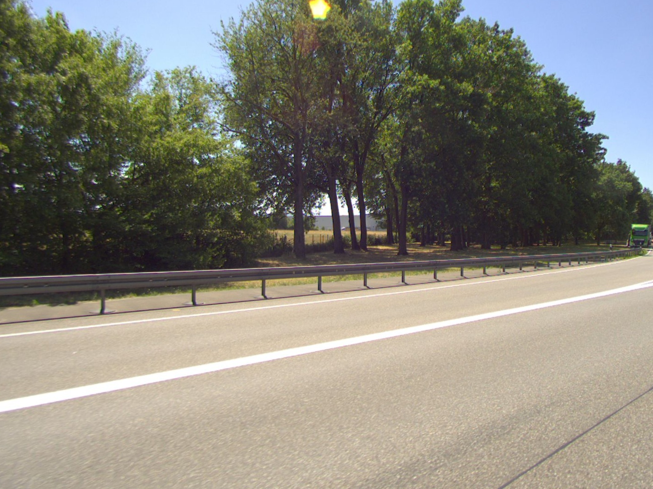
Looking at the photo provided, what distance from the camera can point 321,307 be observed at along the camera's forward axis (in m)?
10.2

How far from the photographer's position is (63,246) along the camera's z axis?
15122 mm

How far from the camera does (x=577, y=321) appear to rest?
26.8 ft

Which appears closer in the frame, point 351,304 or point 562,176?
point 351,304

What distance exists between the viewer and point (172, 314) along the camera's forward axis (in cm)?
910

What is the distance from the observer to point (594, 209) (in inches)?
2605

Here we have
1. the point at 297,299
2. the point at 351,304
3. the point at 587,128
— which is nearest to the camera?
the point at 351,304

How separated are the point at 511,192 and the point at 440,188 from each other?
1418 cm

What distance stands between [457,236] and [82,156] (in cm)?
3824

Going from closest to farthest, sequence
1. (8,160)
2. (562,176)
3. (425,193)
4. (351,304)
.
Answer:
(351,304) < (8,160) < (425,193) < (562,176)

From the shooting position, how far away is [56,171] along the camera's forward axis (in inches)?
564

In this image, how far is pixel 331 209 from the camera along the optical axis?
37350mm

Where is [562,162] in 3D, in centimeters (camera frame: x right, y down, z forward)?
(2809, -931, 5358)

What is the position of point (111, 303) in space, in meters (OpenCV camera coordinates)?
(-4.96, 1.31, 10.73)

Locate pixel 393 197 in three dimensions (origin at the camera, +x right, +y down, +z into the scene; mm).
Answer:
(8056, -5495, 54744)

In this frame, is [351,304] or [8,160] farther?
[8,160]

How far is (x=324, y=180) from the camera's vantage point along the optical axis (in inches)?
1402

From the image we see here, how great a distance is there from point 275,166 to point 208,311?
1002 inches

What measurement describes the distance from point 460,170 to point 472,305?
25150mm

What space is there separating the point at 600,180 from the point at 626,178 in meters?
16.9

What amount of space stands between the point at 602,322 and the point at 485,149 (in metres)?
35.0

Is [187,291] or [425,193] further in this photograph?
[425,193]

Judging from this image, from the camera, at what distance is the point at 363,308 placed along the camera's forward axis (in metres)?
9.84
